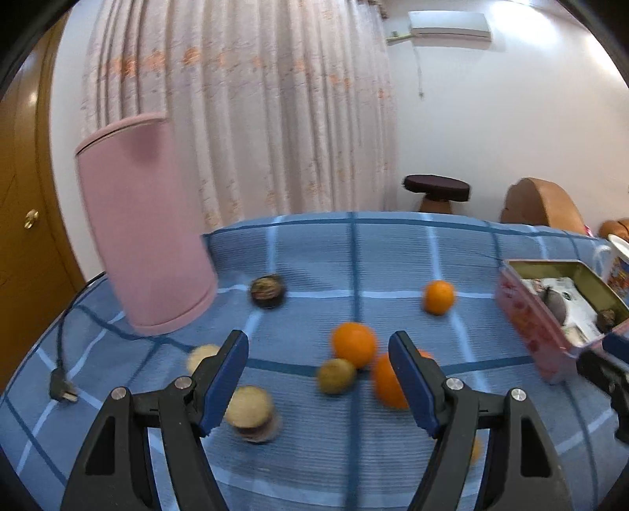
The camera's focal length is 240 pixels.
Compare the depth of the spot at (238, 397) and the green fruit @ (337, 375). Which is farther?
the green fruit @ (337, 375)

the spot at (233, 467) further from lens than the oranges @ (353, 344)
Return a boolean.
false

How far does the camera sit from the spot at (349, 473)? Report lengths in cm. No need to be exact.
11 cm

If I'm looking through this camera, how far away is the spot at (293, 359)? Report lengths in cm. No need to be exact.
20 cm

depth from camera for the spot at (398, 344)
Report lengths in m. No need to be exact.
0.10 m

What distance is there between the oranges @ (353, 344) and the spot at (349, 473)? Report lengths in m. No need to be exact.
0.10 m

